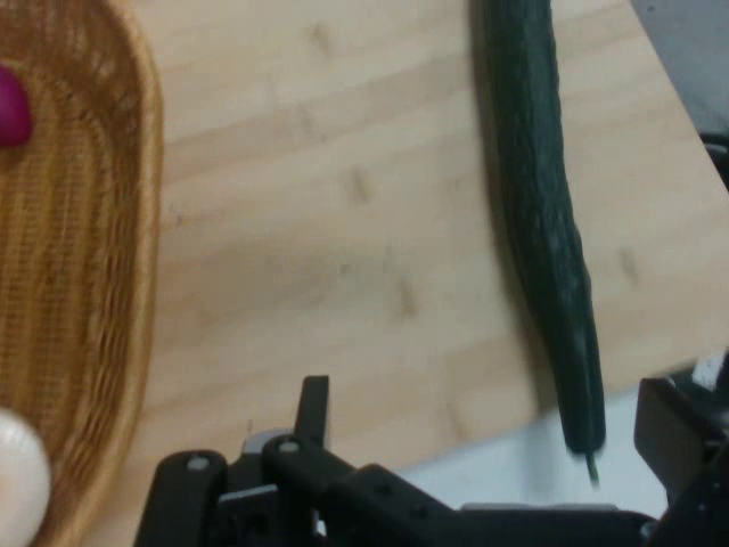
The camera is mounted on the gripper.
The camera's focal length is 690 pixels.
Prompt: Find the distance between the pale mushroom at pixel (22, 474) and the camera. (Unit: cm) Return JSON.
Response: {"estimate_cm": 30.0}

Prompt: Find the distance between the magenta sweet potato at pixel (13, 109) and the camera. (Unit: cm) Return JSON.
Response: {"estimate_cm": 37.7}

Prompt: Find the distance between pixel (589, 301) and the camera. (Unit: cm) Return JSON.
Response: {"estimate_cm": 35.2}

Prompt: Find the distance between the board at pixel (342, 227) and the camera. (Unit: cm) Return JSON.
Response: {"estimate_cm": 39.2}

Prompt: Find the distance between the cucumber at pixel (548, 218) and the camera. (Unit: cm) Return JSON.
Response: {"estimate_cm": 36.2}

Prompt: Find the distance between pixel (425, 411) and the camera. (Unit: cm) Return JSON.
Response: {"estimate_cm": 36.5}

